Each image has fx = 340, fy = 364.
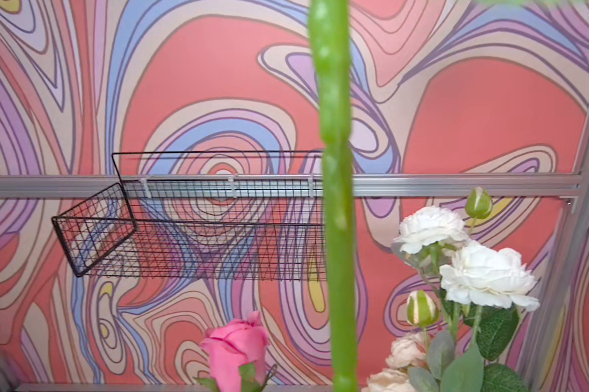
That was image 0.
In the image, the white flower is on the right.
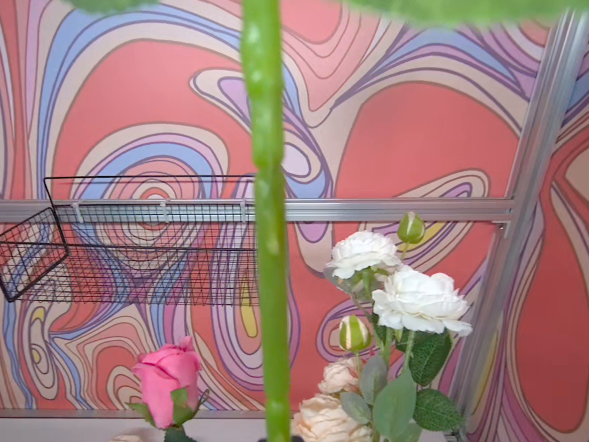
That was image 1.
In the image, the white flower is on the right.
